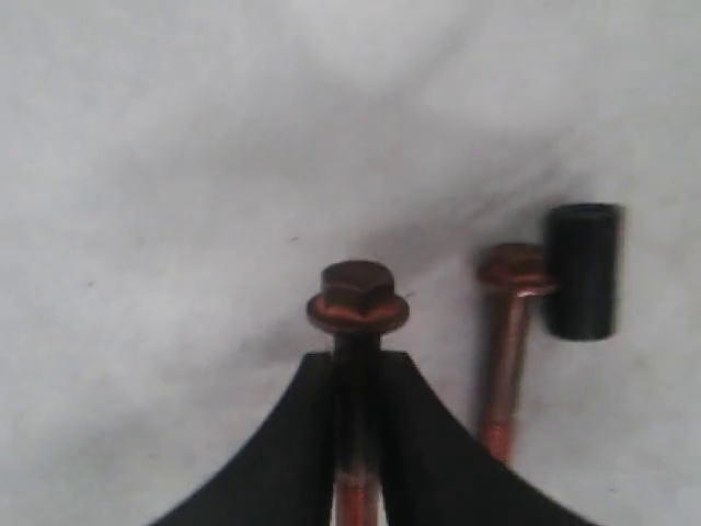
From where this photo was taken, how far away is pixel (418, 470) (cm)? around 7.2 cm
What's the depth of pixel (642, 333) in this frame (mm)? around 181 mm
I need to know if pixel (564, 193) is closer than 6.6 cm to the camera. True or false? false
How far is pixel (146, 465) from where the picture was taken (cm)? around 14.5 cm
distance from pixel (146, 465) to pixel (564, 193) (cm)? around 14.1 cm
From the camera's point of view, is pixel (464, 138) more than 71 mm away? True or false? true
